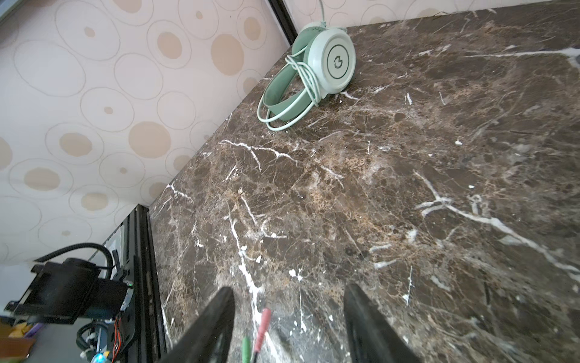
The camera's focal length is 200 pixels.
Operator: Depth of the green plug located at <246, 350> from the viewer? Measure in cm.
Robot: The camera is 24.4 cm from the green plug located at <246, 350>.
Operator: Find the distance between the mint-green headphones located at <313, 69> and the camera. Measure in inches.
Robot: Close to 14.0 in.
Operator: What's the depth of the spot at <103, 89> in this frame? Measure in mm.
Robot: Roughly 504 mm from the viewpoint.
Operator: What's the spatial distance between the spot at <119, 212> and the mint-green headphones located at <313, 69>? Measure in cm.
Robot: They're about 68.6 cm apart.
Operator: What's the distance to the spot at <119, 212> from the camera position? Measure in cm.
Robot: Close to 62.6 cm.
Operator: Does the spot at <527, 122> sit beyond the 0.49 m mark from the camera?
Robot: No
